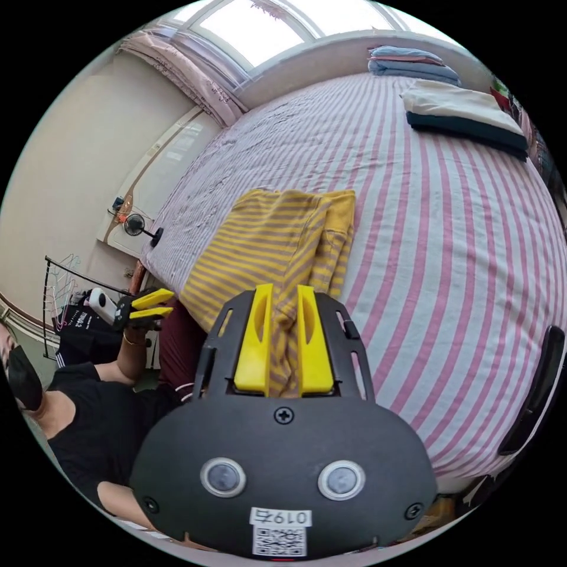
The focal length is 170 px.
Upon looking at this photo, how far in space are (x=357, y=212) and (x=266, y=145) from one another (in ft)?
2.59

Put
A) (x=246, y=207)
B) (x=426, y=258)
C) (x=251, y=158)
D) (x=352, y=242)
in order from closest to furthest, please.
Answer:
(x=426, y=258) → (x=352, y=242) → (x=246, y=207) → (x=251, y=158)

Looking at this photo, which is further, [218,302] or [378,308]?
[218,302]

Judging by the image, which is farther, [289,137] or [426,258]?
[289,137]

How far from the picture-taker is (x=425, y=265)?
208 mm

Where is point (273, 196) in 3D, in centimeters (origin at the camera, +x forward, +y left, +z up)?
(42.8, 3.6, 25.6)

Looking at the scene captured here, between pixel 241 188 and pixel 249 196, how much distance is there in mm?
255

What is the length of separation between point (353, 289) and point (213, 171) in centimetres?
144.6

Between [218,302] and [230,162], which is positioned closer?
[218,302]

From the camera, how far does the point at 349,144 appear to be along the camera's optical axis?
1.291 ft

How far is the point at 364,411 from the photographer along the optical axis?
1.75 inches

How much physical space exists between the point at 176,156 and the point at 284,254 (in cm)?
269.2

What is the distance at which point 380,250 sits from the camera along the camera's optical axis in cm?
26.4

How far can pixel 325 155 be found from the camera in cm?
43.3

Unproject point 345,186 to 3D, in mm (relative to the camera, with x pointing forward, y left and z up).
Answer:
(355, -151, 251)

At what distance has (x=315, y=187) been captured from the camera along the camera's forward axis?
0.41m

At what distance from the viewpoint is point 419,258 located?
0.22 metres

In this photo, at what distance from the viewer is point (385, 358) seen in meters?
0.20

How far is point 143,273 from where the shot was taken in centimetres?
142.5

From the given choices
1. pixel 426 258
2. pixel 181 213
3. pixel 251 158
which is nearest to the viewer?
pixel 426 258

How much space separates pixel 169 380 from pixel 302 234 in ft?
2.86

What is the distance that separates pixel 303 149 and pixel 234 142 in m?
1.21

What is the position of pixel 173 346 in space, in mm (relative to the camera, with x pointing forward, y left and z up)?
(679, 559, -292)
